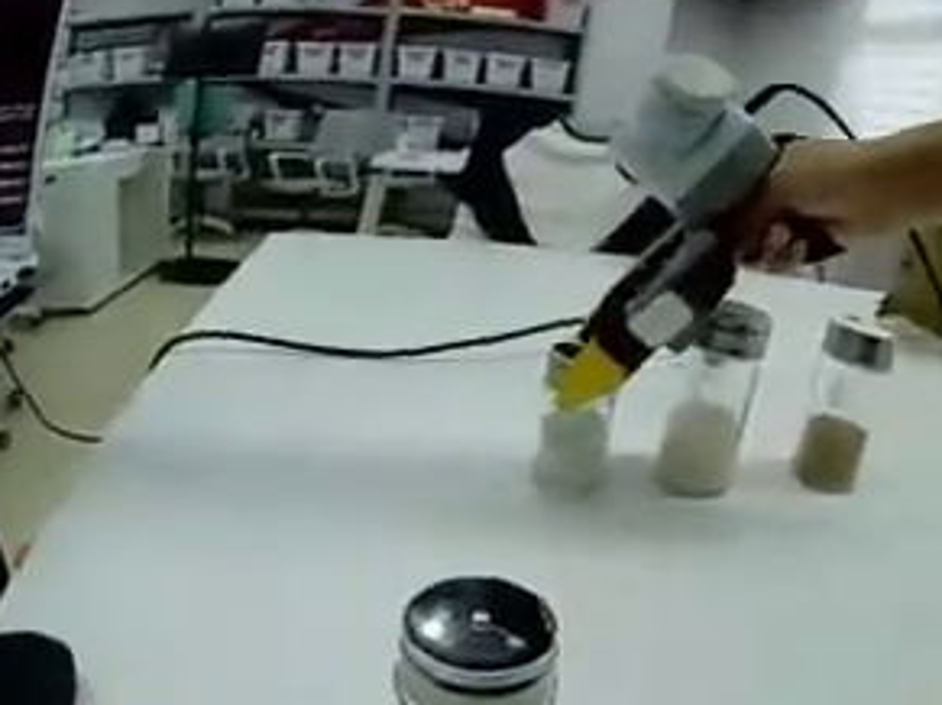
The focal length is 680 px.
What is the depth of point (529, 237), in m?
1.298
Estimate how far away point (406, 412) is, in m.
0.506
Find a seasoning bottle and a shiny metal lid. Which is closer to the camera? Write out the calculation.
Seasoning bottle: at (856, 350), depth ≈ 44.0 cm
Shiny metal lid: at (477, 632), depth ≈ 17.8 cm
Compare the depths: 17.8 < 44.0
Answer: shiny metal lid
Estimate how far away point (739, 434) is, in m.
0.445
